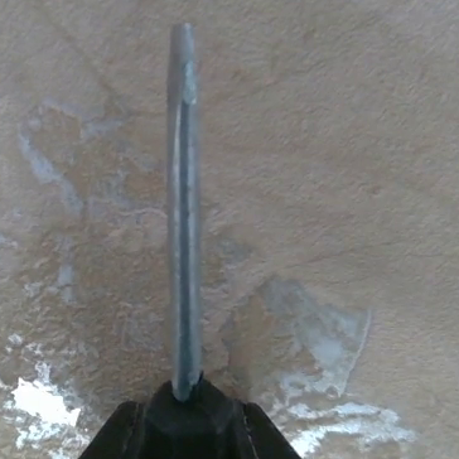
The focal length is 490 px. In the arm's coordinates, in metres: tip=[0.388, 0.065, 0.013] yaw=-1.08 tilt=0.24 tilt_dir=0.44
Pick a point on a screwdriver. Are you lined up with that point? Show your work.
Screwdriver: pixel (180, 204)
Where the gripper would land: (191, 425)
Offset right in the picture ≈ -0.001 m
Offset up in the picture ≈ 0.043 m
Picture right, in the arm's axes = (cos(yaw), sin(yaw)) = (cos(-1.08), sin(-1.08)) = (0.471, -0.882)
Picture up, in the arm's axes = (-sin(yaw), cos(yaw)) = (0.882, 0.471)
Move = offset right × picture right + offset up × picture up = -0.001 × (0.471, -0.882) + 0.043 × (0.882, 0.471) = (0.037, 0.021) m
Target = tip + move = (0.388, 0.065) + (0.037, 0.021) = (0.425, 0.086) m
Distance to move = √(0.037² + 0.021²) = 0.043 m
Lined up (within 0.02 m)? 0.043 ≥ 0.02, so no
